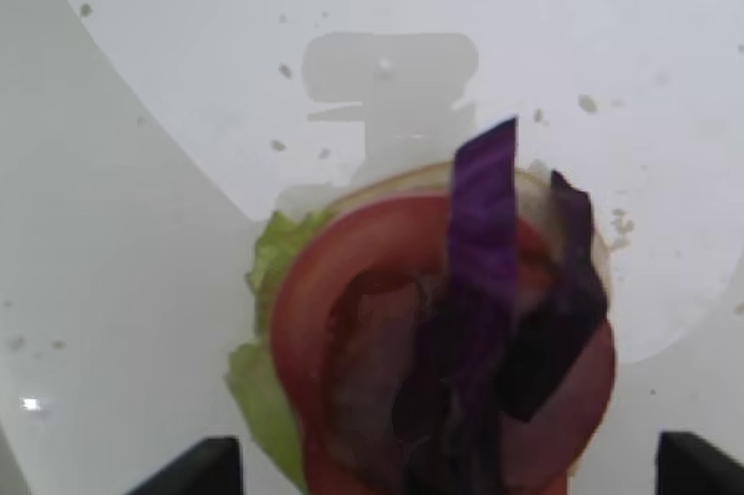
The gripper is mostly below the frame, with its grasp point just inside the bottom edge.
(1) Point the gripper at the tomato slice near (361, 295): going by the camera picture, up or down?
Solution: up
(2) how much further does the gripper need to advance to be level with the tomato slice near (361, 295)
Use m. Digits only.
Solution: 0.035
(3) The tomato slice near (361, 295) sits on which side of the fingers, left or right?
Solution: left
